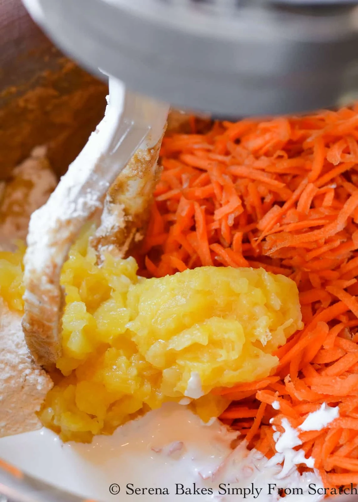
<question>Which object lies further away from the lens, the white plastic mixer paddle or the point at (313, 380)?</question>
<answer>The point at (313, 380)</answer>
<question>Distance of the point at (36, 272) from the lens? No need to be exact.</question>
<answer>30 cm</answer>
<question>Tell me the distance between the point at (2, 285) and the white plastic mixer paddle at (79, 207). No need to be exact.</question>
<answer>9 cm</answer>
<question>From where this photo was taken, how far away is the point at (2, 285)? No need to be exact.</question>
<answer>36 cm</answer>
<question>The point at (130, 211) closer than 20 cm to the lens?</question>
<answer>No</answer>
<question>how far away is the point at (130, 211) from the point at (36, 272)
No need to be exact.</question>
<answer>9 cm</answer>
